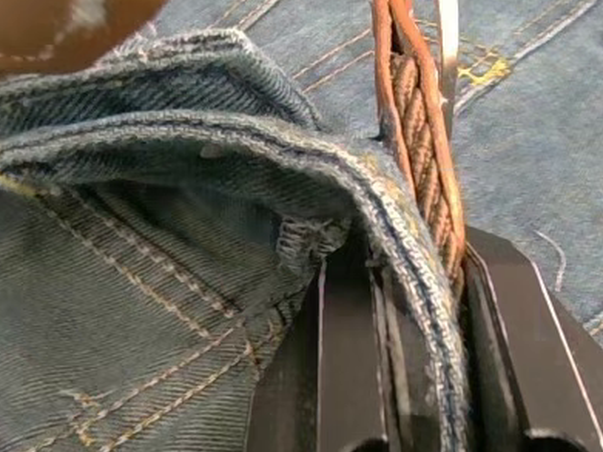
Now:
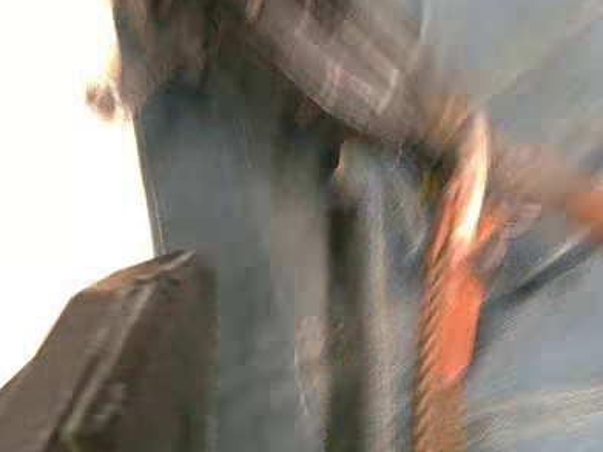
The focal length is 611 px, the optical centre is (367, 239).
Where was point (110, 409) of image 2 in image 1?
on the gripper
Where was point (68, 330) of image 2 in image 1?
on the gripper
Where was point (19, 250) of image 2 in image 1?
out of view
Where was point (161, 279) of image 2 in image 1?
on the gripper
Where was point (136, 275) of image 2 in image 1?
on the gripper
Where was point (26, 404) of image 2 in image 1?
on the gripper
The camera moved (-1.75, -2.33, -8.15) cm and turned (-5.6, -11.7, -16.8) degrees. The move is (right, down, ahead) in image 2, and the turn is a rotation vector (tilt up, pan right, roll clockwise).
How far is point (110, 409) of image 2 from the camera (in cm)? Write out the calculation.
Match in image 1: it moves with the camera, so can't triangulate
Estimated depth ≈ 6.2 cm
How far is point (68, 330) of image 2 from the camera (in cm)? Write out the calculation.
Match in image 1: it moves with the camera, so can't triangulate
Estimated depth ≈ 6.9 cm
